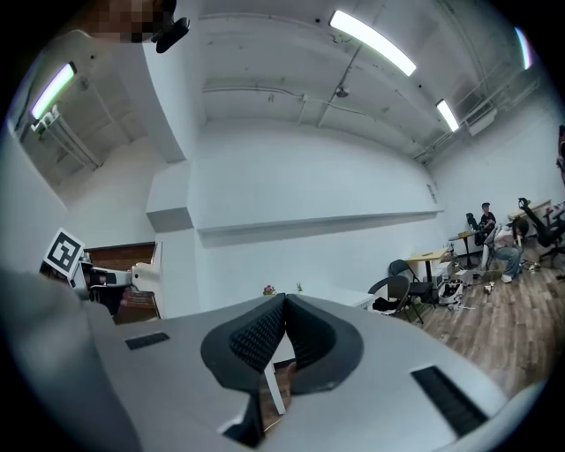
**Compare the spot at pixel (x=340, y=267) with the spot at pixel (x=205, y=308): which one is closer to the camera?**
The spot at pixel (x=205, y=308)

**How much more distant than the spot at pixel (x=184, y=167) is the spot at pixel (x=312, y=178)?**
0.48 metres

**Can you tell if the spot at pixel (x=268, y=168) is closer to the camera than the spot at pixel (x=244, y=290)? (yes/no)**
No

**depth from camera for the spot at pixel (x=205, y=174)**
1.23 metres

